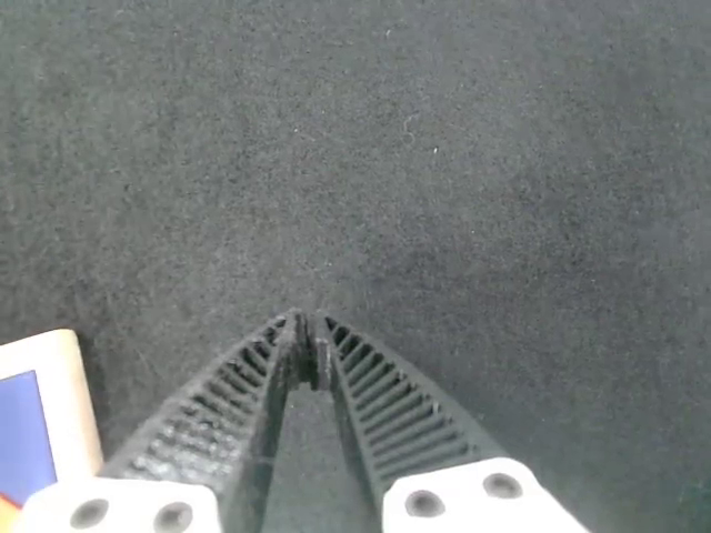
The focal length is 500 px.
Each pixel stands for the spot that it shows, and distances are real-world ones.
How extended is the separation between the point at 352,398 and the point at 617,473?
105 millimetres

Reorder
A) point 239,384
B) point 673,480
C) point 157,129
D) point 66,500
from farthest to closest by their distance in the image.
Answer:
point 157,129 → point 673,480 → point 239,384 → point 66,500

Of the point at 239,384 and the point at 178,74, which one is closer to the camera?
the point at 239,384

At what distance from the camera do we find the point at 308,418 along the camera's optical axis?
0.160m

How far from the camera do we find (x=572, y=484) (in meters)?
0.154

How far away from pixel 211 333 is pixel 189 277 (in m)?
0.021

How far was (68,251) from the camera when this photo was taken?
0.568 ft

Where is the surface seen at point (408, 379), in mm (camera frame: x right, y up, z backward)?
(12, -24, -102)

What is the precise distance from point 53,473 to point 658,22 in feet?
0.829

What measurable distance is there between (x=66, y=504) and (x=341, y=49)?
161mm

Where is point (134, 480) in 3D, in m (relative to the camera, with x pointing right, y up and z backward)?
(-0.032, -0.033, -0.076)

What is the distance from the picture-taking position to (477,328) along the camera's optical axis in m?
0.163

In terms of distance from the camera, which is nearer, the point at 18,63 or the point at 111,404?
the point at 111,404

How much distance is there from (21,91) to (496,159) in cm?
17.2

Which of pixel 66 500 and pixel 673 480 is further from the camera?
pixel 673 480

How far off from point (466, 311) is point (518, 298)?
0.017 meters

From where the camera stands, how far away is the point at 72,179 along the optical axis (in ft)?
0.582

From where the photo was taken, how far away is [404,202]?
0.171 m

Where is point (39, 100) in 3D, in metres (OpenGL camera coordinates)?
(-0.112, 0.057, -0.183)

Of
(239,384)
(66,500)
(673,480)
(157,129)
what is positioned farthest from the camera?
(157,129)

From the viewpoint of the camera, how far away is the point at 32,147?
18.0 cm

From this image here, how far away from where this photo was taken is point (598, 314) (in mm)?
162

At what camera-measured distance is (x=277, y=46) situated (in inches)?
7.22
